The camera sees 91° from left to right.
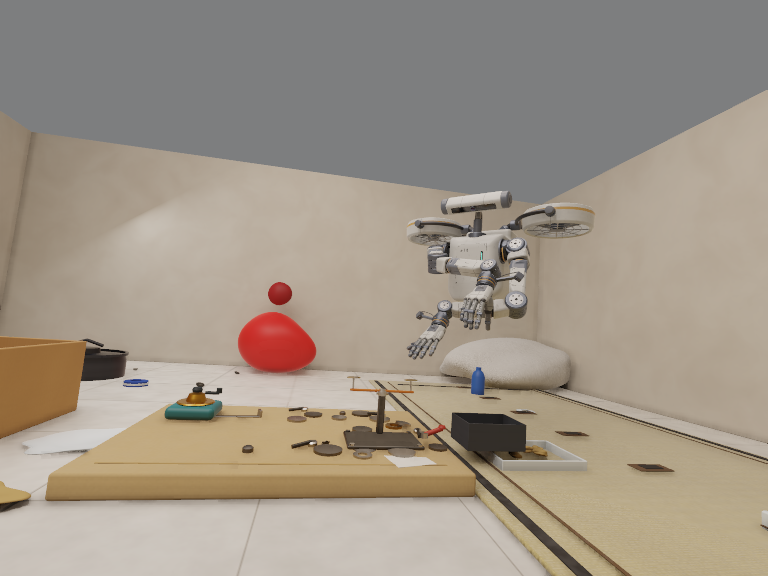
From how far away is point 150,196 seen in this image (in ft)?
10.599

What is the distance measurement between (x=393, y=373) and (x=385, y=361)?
133mm

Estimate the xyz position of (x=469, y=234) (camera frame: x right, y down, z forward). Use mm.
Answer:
(378, -236, 1678)

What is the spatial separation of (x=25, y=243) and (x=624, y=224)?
183.29 inches

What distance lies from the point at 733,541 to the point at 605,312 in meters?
2.322

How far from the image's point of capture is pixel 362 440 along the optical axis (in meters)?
1.183

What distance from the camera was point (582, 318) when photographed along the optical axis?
10.413 feet

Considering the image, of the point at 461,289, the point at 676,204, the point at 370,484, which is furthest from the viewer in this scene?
the point at 676,204

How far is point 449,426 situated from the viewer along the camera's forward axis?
65.64 inches

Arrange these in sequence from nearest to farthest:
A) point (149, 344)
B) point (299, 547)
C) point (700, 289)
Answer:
1. point (299, 547)
2. point (700, 289)
3. point (149, 344)

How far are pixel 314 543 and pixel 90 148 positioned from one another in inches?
147.74

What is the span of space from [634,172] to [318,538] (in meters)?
3.121

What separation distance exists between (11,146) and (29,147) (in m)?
0.181

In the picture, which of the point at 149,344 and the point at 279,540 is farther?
the point at 149,344

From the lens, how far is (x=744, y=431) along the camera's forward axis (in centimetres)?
193.9

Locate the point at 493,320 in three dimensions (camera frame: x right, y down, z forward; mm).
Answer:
(1072, 318, 3718)

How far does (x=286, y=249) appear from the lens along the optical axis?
3.405m

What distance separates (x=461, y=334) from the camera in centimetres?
364.4

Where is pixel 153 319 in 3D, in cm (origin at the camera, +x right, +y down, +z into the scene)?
(-191.5, 26.2, 315.4)

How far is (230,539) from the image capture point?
73.3 centimetres

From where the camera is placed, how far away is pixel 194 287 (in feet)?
10.611

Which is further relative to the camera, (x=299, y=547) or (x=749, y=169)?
(x=749, y=169)

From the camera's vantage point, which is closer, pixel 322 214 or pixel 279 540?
pixel 279 540
